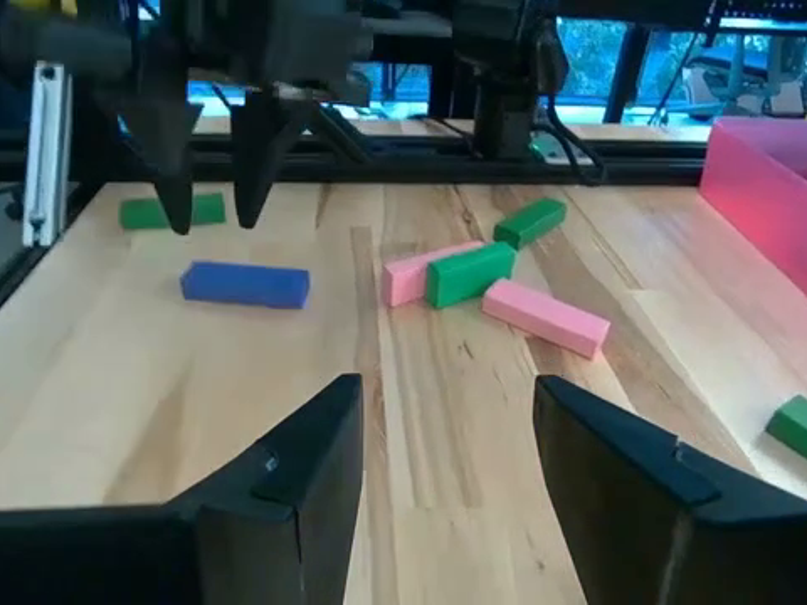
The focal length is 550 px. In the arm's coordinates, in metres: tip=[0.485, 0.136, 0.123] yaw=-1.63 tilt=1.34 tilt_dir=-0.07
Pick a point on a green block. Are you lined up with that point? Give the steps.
Green block: at (461, 276)
Going straight down, the gripper lands: below the image
Offset right in the image ≈ 0.023 m
Offset up in the image ≈ 0.214 m
Image right, in the arm's axes = (cos(yaw), sin(yaw)) = (cos(-1.63), sin(-1.63)) = (-0.059, -0.998)
Image up, in the arm's axes = (-sin(yaw), cos(yaw)) = (0.998, -0.059)
Move = offset right × image right + offset up × image up = 0.023 × (-0.059, -0.998) + 0.214 × (0.998, -0.059) = (0.212, -0.036) m
Goal = tip + move = (0.485, 0.136) + (0.212, -0.036) = (0.697, 0.100) m
Length of the move = √(0.212² + (-0.036)²) = 0.215 m
Lined up (within 0.02 m)? 0.215 ≥ 0.02, so no
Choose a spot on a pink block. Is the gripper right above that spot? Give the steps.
Pink block: at (525, 308)
Going straight down, the gripper lands: below the image
Offset right in the image ≈ 0.061 m
Offset up in the image ≈ 0.193 m
Image right, in the arm's axes = (cos(yaw), sin(yaw)) = (cos(-1.63), sin(-1.63)) = (-0.059, -0.998)
Image up, in the arm's axes = (-sin(yaw), cos(yaw)) = (0.998, -0.059)
Move = offset right × image right + offset up × image up = 0.061 × (-0.059, -0.998) + 0.193 × (0.998, -0.059) = (0.189, -0.072) m
Goal = tip + move = (0.485, 0.136) + (0.189, -0.072) = (0.674, 0.064) m
Length of the move = √(0.189² + (-0.072)²) = 0.202 m
Lined up (within 0.02 m)? 0.202 ≥ 0.02, so no
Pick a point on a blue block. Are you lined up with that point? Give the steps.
Blue block: at (216, 283)
Going straight down, the gripper lands: below the image
Offset right in the image ≈ -0.128 m
Offset up in the image ≈ 0.206 m
Image right, in the arm's axes = (cos(yaw), sin(yaw)) = (cos(-1.63), sin(-1.63)) = (-0.059, -0.998)
Image up, in the arm's axes = (-sin(yaw), cos(yaw)) = (0.998, -0.059)
Move = offset right × image right + offset up × image up = -0.128 × (-0.059, -0.998) + 0.206 × (0.998, -0.059) = (0.213, 0.116) m
Goal = tip + move = (0.485, 0.136) + (0.213, 0.116) = (0.698, 0.252) m
Length of the move = √(0.213² + 0.116²) = 0.243 m
Lined up (within 0.02 m)? 0.243 ≥ 0.02, so no
